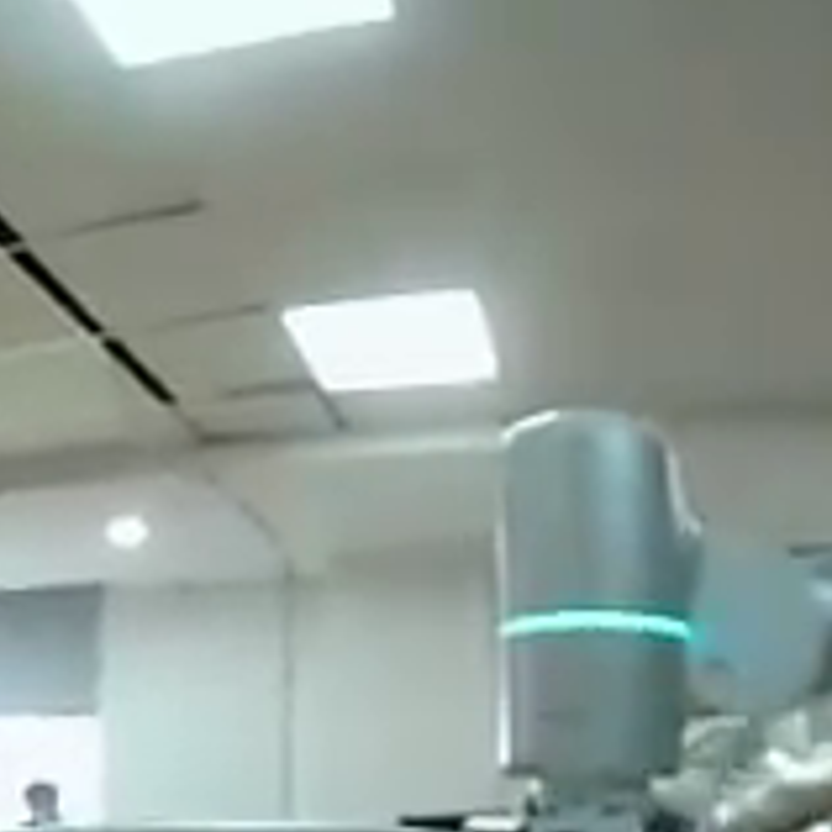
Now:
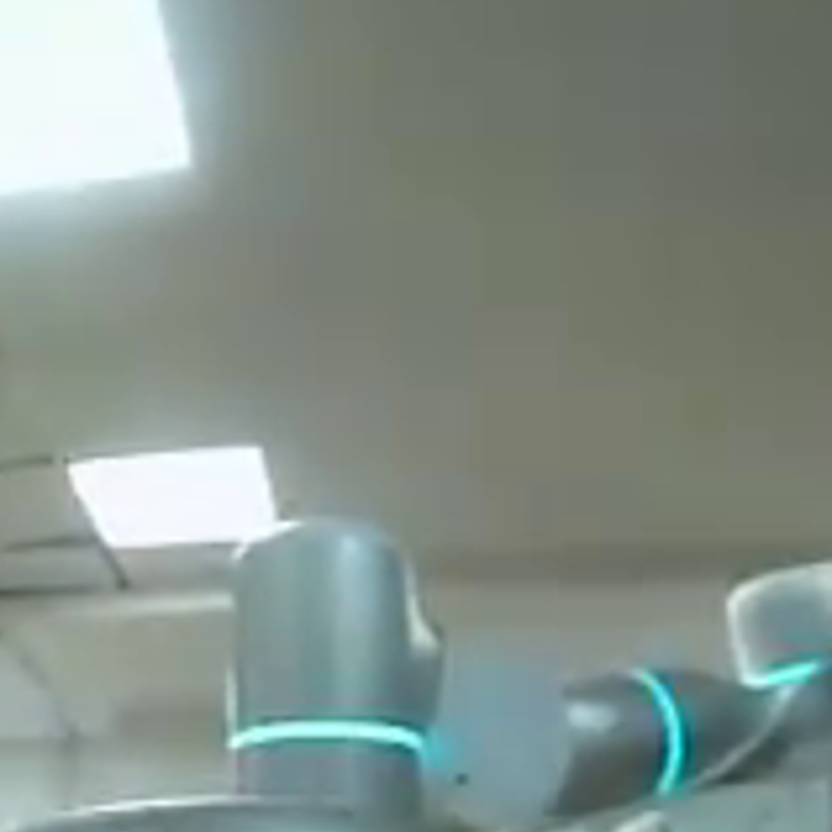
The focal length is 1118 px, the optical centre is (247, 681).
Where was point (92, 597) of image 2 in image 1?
[311, 441]
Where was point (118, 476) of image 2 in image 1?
[334, 322]
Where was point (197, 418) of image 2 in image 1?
[416, 263]
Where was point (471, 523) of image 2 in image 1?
[713, 365]
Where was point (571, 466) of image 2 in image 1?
[787, 308]
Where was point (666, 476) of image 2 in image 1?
out of view
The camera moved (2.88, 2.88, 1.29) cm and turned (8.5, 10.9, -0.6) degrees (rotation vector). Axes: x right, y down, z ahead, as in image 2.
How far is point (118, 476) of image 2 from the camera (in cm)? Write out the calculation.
Match in image 1: (334, 322)
Lens distortion: too large to triangulate
Estimated depth ~ 342.3 cm
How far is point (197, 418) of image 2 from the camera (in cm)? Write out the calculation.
Match in image 1: (416, 263)
Lens distortion: too large to triangulate
Estimated depth ~ 315.8 cm
